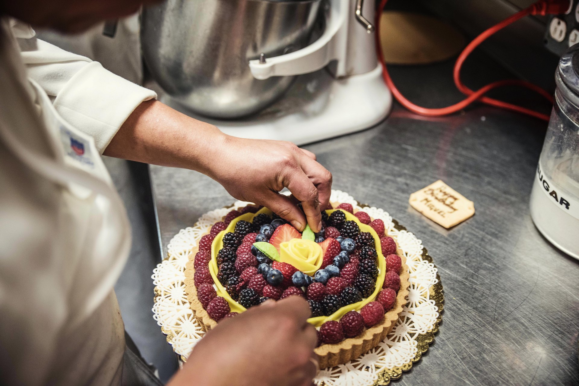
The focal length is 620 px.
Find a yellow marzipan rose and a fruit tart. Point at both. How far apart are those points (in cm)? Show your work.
Yellow marzipan rose: at (302, 254), depth ≈ 66.5 cm
Fruit tart: at (305, 270), depth ≈ 66.1 cm
Gap in the image plane ≈ 1.7 cm
Depth gap = 66.5 - 66.1 = 0.4 cm
Distance = √(gap in the image plane² + depth gap²) = √(1.7² + 0.4²) = 1.7 cm
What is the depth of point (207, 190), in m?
0.856
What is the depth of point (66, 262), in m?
0.484
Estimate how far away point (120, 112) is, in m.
0.670
